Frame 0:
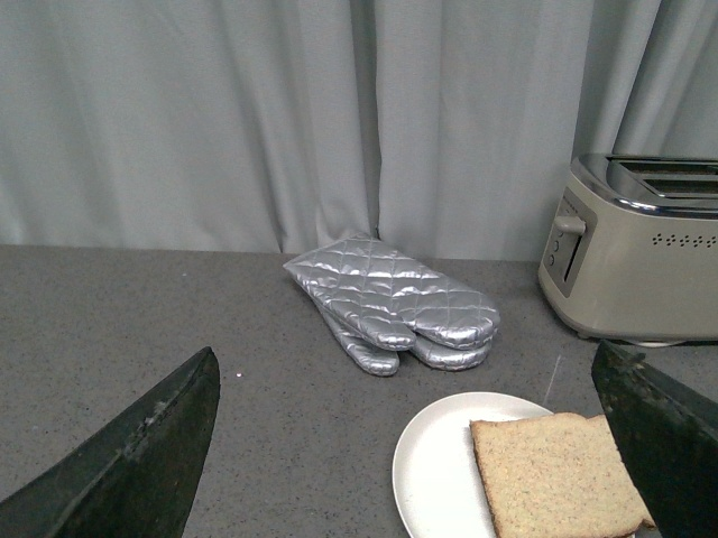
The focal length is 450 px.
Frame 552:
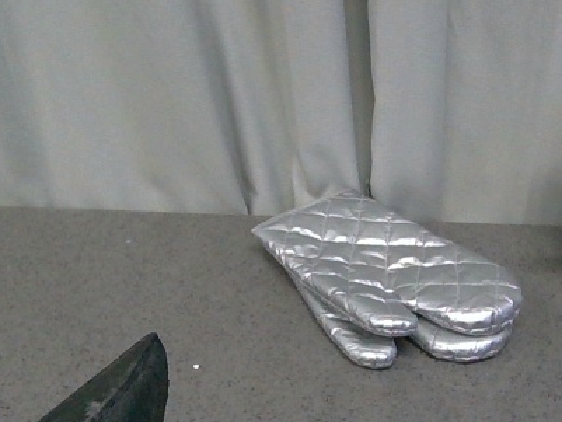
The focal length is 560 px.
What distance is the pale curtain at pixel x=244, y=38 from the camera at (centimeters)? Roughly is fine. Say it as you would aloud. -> sixty centimetres
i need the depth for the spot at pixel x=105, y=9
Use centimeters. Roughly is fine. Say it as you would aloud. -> sixty centimetres
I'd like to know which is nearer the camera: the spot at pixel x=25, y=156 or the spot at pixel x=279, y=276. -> the spot at pixel x=279, y=276
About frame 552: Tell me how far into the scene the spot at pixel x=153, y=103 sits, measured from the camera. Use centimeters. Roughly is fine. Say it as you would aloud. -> sixty-five centimetres
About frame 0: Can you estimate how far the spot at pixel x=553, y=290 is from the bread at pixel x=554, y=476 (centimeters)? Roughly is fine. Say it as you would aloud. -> twenty-six centimetres
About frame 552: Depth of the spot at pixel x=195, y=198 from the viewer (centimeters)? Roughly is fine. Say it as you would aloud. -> seventy-one centimetres
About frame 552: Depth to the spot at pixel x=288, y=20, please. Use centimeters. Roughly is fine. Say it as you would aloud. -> fifty-seven centimetres
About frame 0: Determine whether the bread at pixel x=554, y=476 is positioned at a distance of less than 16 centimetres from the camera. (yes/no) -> no
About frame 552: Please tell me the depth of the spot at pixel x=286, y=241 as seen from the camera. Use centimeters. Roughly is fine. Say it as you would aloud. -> fifty-eight centimetres
